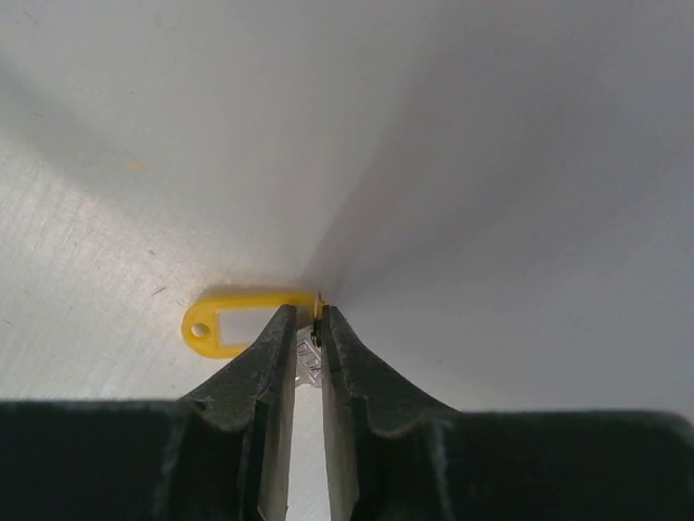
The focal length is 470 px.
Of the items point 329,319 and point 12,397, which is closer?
point 329,319

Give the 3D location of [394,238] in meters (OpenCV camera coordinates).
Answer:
(0.015, -0.007, 0.150)

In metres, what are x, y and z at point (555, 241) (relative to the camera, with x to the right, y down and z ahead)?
(0.066, -0.006, 0.153)

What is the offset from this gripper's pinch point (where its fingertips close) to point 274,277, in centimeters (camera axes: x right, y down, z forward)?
(-1.1, -1.2, 0.2)

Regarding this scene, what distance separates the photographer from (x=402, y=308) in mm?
156

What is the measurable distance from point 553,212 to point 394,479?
0.419 feet

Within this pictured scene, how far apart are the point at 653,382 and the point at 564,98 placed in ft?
0.341

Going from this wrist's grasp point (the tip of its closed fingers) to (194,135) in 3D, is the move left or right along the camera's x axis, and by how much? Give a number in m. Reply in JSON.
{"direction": "left", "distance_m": 0.033}

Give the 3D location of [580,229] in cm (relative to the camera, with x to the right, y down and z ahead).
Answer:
(7.4, -1.0, 15.2)

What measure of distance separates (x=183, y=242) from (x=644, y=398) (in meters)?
0.168

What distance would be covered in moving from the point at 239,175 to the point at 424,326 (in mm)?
78

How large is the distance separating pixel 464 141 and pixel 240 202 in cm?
7.1

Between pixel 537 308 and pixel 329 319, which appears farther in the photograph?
pixel 537 308

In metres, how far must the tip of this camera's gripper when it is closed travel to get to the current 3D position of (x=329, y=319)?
0.023

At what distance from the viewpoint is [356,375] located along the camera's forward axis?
8.9 centimetres

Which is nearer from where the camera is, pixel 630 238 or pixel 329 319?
pixel 329 319

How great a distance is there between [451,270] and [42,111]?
135mm

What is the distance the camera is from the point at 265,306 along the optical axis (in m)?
0.152

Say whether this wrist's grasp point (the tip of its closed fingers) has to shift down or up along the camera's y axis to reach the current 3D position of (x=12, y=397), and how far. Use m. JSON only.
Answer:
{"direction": "down", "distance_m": 0.034}

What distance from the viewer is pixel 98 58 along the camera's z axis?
5.11 inches

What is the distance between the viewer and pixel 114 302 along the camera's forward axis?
0.150 m

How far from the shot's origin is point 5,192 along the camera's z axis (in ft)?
0.454

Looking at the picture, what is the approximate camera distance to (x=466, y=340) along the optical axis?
0.161m

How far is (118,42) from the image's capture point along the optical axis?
129 mm

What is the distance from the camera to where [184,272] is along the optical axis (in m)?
0.149
